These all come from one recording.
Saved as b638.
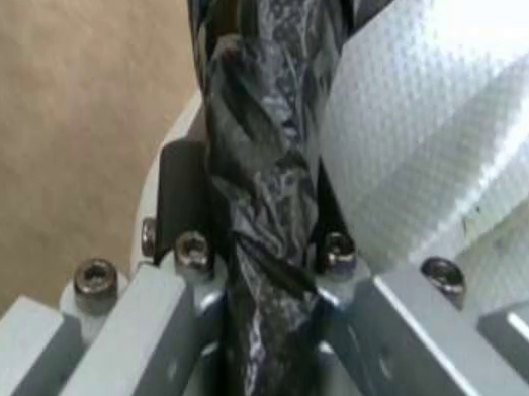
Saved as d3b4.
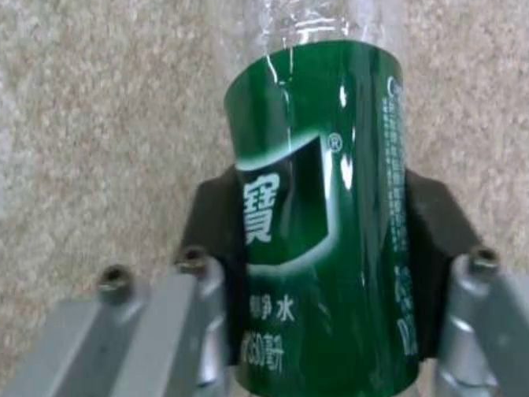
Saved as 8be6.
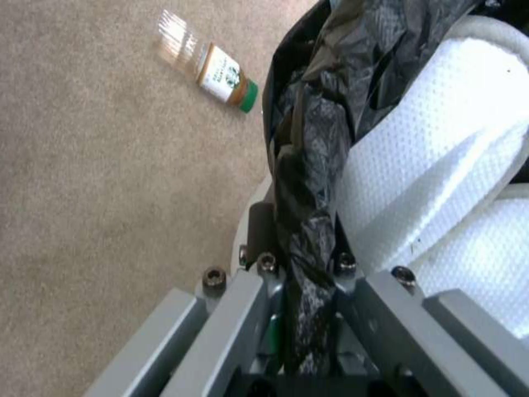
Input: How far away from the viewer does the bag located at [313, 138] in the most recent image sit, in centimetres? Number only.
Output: 9.7
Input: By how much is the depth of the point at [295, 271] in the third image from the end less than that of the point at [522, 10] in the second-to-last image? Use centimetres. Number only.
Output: 3.5
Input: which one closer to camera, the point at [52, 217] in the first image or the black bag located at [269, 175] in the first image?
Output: black bag located at [269, 175] in the first image
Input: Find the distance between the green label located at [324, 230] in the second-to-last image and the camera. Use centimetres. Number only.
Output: 9.2
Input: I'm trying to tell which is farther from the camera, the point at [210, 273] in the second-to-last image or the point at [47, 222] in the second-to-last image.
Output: point at [47, 222] in the second-to-last image
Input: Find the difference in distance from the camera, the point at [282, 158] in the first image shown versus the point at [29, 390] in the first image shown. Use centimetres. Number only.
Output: 2.7
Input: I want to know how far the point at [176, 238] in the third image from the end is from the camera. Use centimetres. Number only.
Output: 10.3
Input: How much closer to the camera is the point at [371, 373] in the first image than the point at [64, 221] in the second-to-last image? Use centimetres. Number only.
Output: 4.6
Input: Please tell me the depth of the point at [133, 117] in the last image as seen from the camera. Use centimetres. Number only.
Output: 35.8
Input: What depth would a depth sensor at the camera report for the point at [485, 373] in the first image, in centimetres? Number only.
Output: 7.6
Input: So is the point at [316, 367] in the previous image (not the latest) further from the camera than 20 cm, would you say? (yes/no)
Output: no
